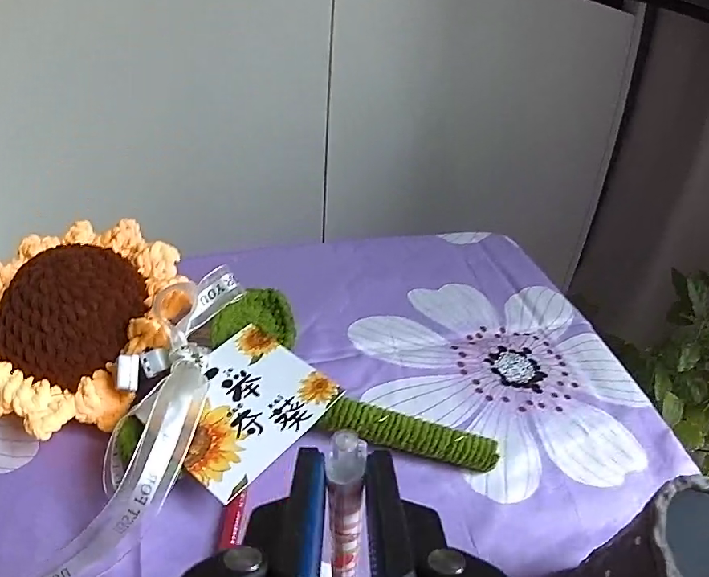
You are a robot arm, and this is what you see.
Question: Say the depth of pixel (446, 386). Answer in cm. No need to be exact. Digits only.
Answer: 36

Question: Say the depth of pixel (466, 217). Answer in cm. No need to be exact. Digits only.
Answer: 81

Question: Say the depth of pixel (191, 312). Answer in cm. No need to be exact. Digits only.
Answer: 33

